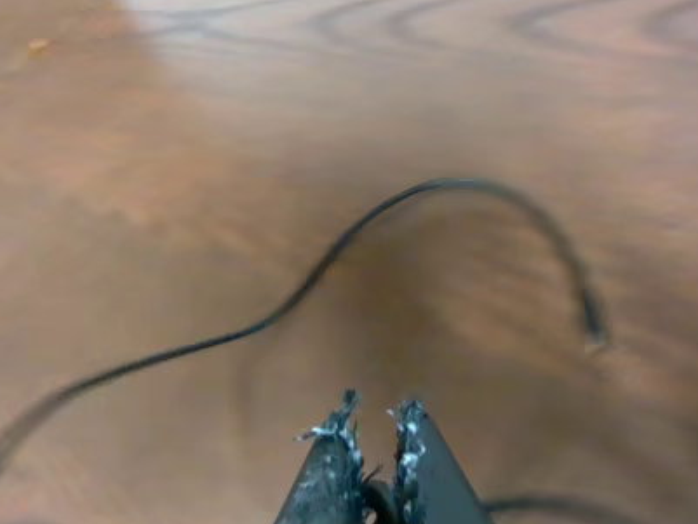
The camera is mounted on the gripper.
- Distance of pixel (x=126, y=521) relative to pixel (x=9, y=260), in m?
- roughly 0.308 m
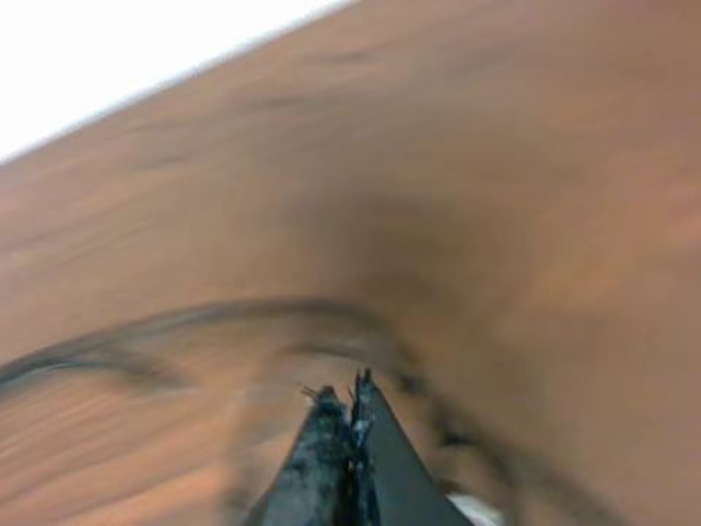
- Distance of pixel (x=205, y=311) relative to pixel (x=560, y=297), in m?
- roughly 0.224 m
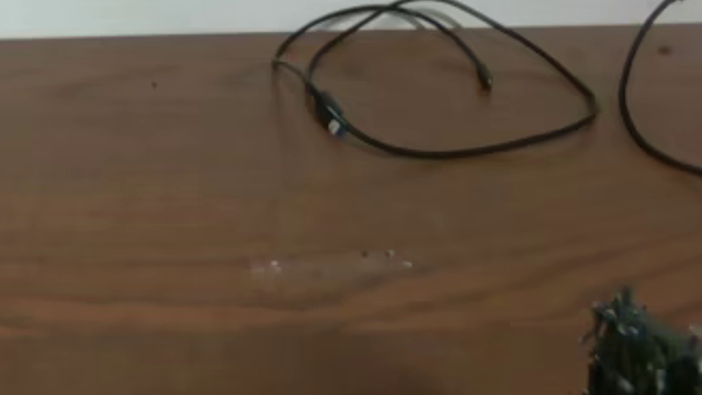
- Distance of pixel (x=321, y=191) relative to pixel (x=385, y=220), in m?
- roughly 0.044 m
